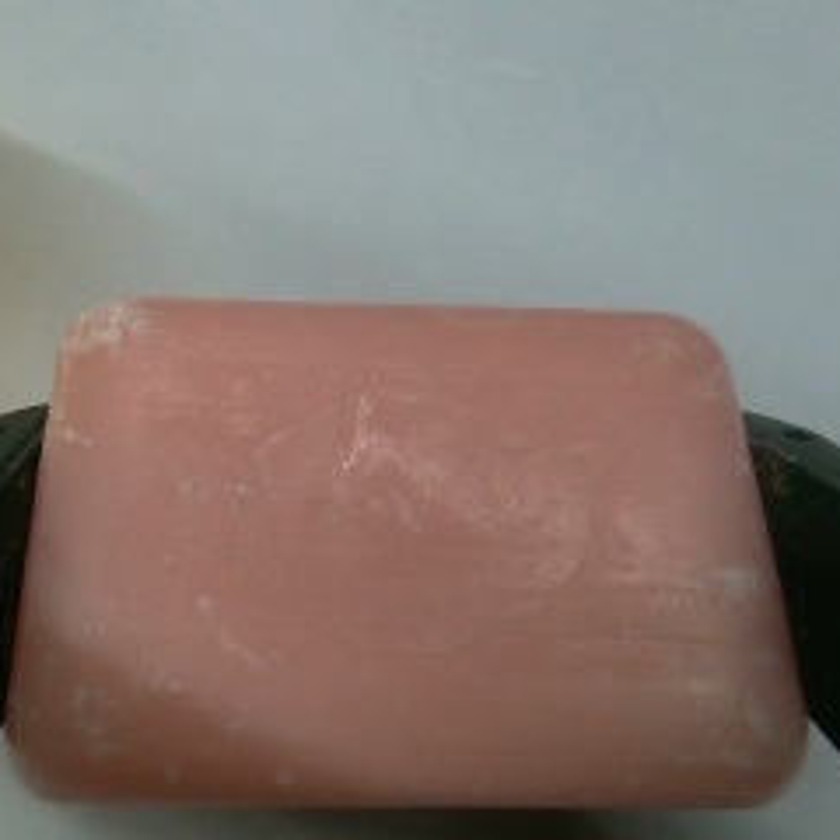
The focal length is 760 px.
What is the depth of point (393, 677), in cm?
6.9
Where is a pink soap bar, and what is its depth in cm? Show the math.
Location: (404, 575)
Edges: (28, 550), (766, 558)
Size in pixels = sqrt((766 - 28)**2 + (558 - 550)**2) = 738 px
True size ~ 7.3 cm
Distance from the camera = focal length * true size / size in pixels = 760 * 7.3 / 738 = 7.5 cm
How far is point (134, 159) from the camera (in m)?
0.142
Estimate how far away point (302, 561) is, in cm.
7.2
